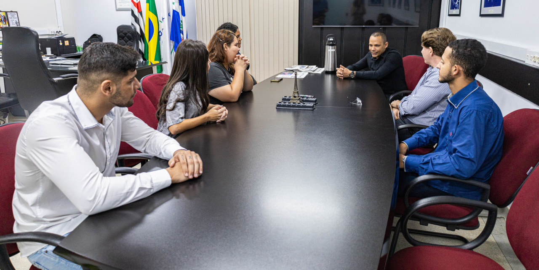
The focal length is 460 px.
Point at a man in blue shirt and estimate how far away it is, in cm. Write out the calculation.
Location: (457, 129)
Edges: (442, 194), (477, 41)
Span in the image = √((477 − 442)² + (194 − 41)²) = 157 px
Actual span ≈ 81.7 cm
Distance = focal length × actual span / span in the image = 460 × 81.7 / 157 = 239.4 cm
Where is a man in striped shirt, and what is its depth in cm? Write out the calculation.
Location: (425, 87)
Edges: (407, 138), (444, 28)
Span in the image = √((444 − 407)² + (138 − 28)²) = 116 px
Actual span ≈ 83.2 cm
Distance = focal length × actual span / span in the image = 460 × 83.2 / 116 = 329.9 cm
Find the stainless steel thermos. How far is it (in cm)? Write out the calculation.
Location: (330, 55)
Edges: (330, 72), (331, 34)
Span in the image = √((331 − 330)² + (72 − 34)²) = 38 px
Actual span ≈ 39.8 cm
Distance = focal length × actual span / span in the image = 460 × 39.8 / 38 = 481.8 cm
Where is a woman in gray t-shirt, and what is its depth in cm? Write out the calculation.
Location: (188, 92)
Edges: (180, 132), (194, 40)
Span in the image = √((194 − 180)² + (132 − 40)²) = 93 px
Actual span ≈ 55.8 cm
Distance = focal length × actual span / span in the image = 460 × 55.8 / 93 = 276.0 cm
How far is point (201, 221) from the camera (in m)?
1.698
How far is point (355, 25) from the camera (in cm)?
593.3
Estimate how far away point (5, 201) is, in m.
1.970
